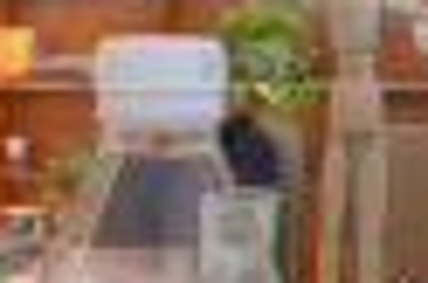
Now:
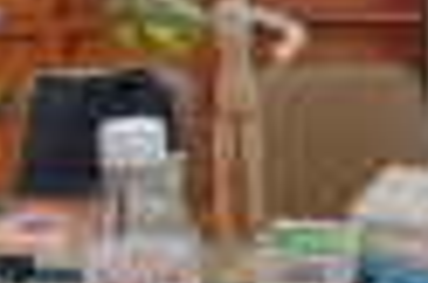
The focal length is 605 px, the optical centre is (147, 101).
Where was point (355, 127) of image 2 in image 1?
out of view
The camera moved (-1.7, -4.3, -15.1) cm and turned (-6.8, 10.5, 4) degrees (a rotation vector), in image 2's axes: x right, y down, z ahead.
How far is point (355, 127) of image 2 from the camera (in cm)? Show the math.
Same point in image 1: out of view, so can't triangulate
Depth ≈ 116.3 cm
